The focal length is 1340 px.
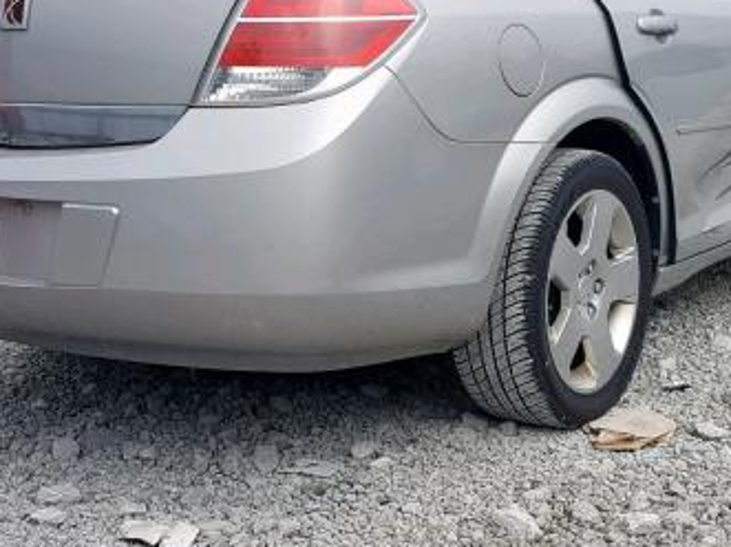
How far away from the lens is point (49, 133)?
284cm

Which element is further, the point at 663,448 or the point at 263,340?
the point at 663,448

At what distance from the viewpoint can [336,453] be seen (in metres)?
3.27

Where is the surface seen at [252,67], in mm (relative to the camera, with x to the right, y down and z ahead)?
(-225, -413, 2693)

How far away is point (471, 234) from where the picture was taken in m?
2.93

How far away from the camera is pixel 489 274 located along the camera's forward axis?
2970 mm

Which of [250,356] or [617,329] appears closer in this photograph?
[250,356]

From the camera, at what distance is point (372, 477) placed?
313 centimetres

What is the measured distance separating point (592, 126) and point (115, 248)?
1283 mm

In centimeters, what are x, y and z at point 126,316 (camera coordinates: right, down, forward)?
(-48, 9, 278)

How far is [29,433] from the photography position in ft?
11.4

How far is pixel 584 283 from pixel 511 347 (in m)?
0.32

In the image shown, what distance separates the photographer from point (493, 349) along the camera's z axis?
312cm

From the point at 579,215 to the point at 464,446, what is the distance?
24.9 inches

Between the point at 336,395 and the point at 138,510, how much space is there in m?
0.79

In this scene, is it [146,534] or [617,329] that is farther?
[617,329]

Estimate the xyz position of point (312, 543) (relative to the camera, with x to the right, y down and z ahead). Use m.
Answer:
(-0.11, 0.56, 2.81)

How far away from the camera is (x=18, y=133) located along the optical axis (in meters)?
2.89

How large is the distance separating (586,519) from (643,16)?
1.38m

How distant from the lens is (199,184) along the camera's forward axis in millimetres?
2662

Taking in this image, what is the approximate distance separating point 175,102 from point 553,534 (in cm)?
118
